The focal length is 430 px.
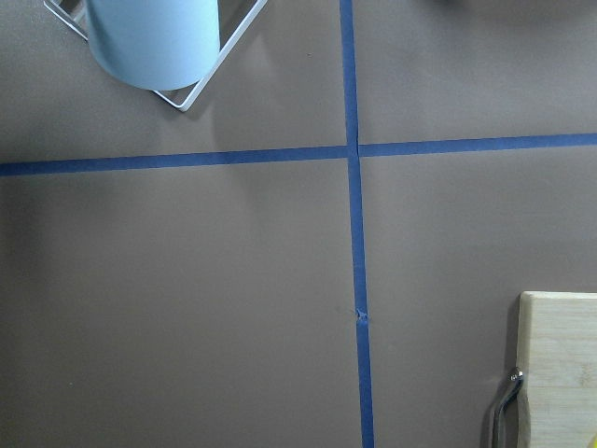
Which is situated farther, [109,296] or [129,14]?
[109,296]

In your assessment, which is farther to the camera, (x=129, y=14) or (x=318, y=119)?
(x=318, y=119)

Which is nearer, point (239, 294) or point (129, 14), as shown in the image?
point (129, 14)

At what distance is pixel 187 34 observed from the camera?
227 mm

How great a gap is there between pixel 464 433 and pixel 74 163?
0.385 m

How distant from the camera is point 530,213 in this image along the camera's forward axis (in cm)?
35.5

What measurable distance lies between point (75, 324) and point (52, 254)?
5.9cm

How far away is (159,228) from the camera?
34.6 cm

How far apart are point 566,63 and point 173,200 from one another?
338 mm

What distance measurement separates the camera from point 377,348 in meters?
0.355

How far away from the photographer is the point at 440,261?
0.354 metres

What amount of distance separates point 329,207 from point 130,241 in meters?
0.162

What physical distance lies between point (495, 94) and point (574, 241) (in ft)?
0.448

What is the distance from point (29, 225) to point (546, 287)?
0.420 meters

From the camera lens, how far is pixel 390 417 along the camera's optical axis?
35.7 cm

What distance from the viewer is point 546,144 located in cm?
35.3

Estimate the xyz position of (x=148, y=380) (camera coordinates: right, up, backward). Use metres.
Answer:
(-0.121, -0.124, -0.350)

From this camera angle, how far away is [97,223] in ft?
1.130

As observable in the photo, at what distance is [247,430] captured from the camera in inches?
13.92

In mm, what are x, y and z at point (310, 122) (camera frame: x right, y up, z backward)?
(9, 83, -347)

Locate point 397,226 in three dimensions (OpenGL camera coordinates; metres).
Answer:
(0.080, 0.000, -0.352)
